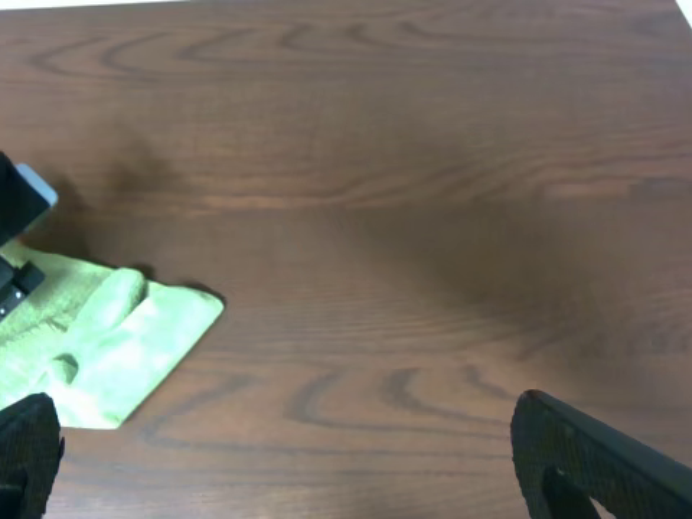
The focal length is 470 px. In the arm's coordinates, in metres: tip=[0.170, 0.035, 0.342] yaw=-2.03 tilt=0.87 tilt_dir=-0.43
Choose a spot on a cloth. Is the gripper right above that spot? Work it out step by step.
Cloth: at (91, 340)
Going straight down, the gripper lands at: (290, 466)
Gap right in the picture ~ -0.183 m
Gap up in the picture ~ 0.104 m
Picture right, in the arm's axes = (cos(yaw), sin(yaw)) = (cos(-2.03), sin(-2.03)) = (-0.443, -0.896)
Picture up, in the arm's axes = (-sin(yaw), cos(yaw)) = (0.896, -0.443)
Move = gap right * picture right + gap up * picture up = -0.183 * (-0.443, -0.896) + 0.104 * (0.896, -0.443) = (0.174, 0.118) m
Target = tip + move = (0.170, 0.035) + (0.174, 0.118) = (0.344, 0.153) m
Length of the move = sqrt(0.174**2 + 0.118**2) = 0.210 m
Lined up (within 0.02 m)? 0.210 >= 0.02, so no
